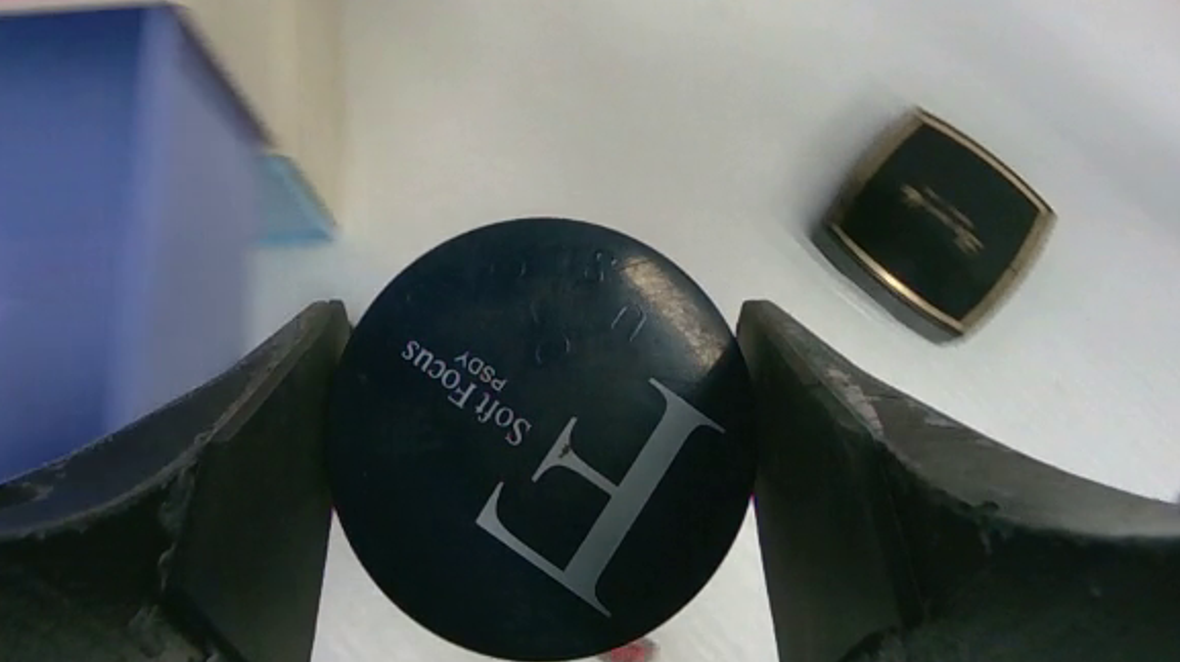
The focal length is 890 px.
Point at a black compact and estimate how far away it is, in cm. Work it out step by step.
Location: (933, 227)
Opposite edges: (858, 166), (1009, 289)
Span in pixels = √((1009 − 858)² + (289 − 166)²) = 195 px
Real span ≈ 6.6 cm
Distance = focal length × real span ÷ span in pixels = 890 × 6.6 ÷ 195 = 30.1 cm
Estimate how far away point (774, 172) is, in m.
0.33
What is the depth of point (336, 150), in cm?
31.5
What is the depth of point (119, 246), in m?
0.23
